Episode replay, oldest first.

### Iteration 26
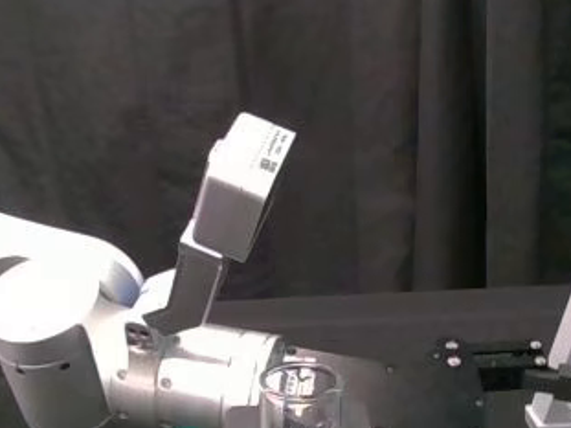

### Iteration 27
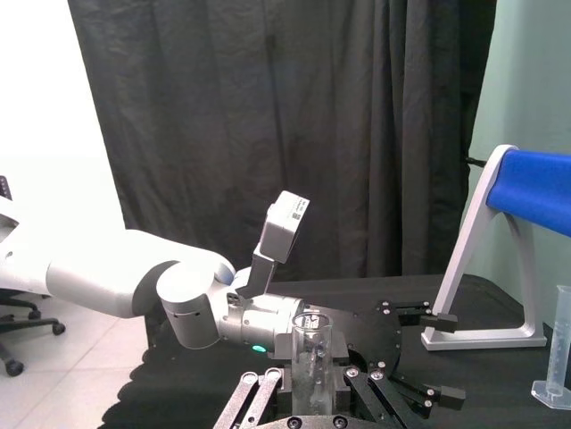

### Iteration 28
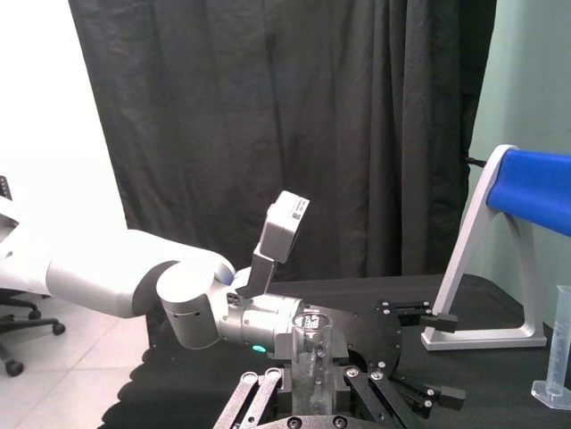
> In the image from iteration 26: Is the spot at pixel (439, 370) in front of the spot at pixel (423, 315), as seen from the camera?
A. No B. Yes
B
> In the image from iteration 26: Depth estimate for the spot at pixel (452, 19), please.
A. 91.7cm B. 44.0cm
A
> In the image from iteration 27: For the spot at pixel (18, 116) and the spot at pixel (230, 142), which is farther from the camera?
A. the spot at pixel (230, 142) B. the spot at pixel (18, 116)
B
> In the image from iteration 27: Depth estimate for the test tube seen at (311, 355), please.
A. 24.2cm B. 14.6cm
B
